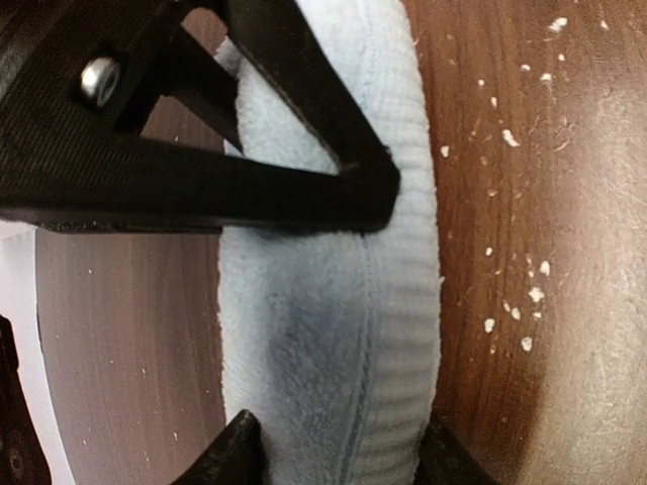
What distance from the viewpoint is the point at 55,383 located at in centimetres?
35.4

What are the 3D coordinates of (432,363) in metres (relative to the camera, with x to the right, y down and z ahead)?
(0.025, 0.027, 0.079)

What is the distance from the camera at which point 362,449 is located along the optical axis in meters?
0.070

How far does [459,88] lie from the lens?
9.6cm

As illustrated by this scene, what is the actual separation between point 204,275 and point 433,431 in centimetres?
12.3

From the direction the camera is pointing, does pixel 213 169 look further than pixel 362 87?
No

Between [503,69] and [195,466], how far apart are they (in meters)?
0.139

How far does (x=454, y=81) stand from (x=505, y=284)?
6.7 cm

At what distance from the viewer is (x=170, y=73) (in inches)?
3.01

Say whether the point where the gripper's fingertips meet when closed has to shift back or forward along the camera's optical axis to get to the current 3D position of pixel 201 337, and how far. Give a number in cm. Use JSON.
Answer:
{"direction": "forward", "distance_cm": 6.6}

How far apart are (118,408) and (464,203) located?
11.42 inches

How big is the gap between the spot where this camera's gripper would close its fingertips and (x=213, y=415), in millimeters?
96

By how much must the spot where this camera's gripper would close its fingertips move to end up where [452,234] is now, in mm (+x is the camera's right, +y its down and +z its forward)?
(36, -58, 6)

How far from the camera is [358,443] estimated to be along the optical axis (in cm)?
6.9

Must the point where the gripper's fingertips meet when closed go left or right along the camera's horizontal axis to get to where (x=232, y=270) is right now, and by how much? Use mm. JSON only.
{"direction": "left", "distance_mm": 24}

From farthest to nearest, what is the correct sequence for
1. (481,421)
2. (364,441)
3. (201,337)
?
(201,337) > (481,421) > (364,441)

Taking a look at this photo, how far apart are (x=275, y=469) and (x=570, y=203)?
4.26 inches

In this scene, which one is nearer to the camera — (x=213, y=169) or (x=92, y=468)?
(x=213, y=169)

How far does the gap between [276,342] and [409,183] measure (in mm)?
47

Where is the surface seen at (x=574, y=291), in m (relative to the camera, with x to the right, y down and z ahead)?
(0.070, 0.011, 0.081)

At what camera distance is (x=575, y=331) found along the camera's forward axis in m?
0.080

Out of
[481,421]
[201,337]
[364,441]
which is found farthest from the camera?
[201,337]

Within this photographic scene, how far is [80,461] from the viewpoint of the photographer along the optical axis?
33.4 cm

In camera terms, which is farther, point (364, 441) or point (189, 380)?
point (189, 380)

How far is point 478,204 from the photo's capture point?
0.313 feet

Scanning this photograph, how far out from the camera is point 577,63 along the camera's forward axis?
0.249 ft

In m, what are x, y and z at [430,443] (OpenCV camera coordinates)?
(0.025, 0.049, 0.075)
